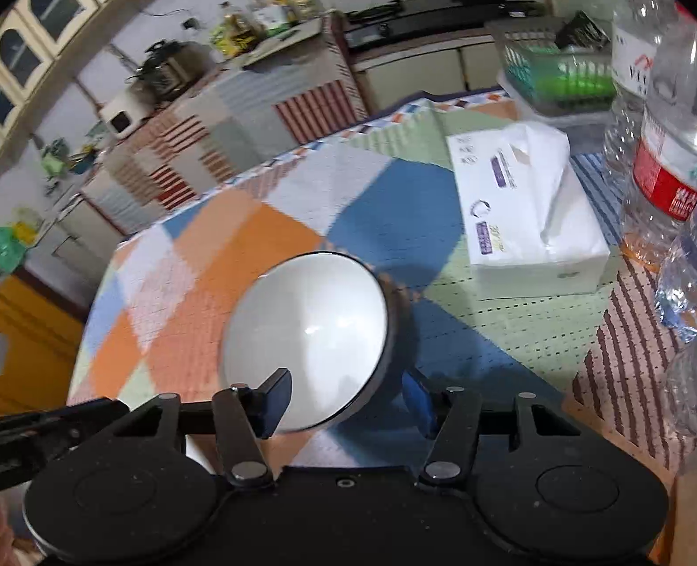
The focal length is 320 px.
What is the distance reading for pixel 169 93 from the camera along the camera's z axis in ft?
3.57

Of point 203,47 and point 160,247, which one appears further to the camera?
point 203,47

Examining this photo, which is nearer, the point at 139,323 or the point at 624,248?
the point at 624,248

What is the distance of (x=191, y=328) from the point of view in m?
0.32

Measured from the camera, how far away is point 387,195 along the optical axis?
12.08 inches

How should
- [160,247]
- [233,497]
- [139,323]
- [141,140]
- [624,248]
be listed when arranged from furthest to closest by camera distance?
[141,140]
[160,247]
[139,323]
[624,248]
[233,497]

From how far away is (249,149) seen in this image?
3.797 feet

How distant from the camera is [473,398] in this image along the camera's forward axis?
8.7cm

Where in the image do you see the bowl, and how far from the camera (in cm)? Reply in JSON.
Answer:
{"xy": [306, 340], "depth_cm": 23.5}

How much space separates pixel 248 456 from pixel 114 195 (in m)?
1.68

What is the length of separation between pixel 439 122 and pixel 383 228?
162mm

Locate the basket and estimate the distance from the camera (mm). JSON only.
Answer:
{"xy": [557, 71], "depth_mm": 187}

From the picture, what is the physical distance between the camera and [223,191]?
444 mm

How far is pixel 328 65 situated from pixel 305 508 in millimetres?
1136

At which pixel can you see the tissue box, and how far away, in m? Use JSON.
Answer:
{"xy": [531, 208], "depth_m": 0.176}

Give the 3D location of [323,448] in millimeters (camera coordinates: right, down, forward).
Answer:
(-17, 113, 206)

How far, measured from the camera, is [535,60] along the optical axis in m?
0.20

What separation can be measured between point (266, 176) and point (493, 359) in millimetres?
357

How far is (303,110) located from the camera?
1.04m

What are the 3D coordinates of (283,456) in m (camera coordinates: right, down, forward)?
(-0.047, 0.125, 0.212)
